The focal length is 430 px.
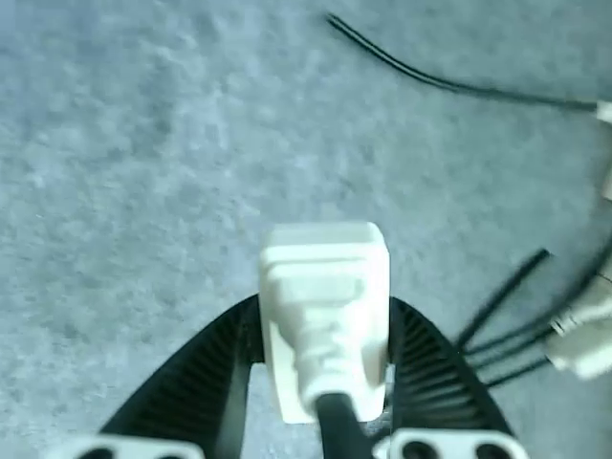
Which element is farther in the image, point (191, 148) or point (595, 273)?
point (595, 273)

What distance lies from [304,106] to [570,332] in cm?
19.4

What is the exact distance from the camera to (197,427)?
8.2cm

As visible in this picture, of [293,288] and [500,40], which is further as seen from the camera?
[500,40]

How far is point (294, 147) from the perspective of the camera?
0.618ft

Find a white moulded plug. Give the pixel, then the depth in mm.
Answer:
[325, 277], 104 mm

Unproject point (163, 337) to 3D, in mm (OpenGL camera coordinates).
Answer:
(-74, -52, -209)

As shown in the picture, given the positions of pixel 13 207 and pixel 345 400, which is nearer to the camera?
pixel 345 400

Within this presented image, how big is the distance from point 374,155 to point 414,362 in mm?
118

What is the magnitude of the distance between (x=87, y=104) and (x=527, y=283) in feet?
0.761

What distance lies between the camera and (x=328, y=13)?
171mm

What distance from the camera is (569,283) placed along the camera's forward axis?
9.64 inches

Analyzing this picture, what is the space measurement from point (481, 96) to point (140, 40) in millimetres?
145

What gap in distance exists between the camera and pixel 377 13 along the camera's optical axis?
17.4cm

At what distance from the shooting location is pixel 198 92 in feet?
0.566

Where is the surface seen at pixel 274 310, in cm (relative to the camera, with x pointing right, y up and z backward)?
(-1.0, -2.0, -10.6)

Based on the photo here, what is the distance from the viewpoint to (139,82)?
0.167m

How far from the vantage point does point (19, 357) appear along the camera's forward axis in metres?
0.197
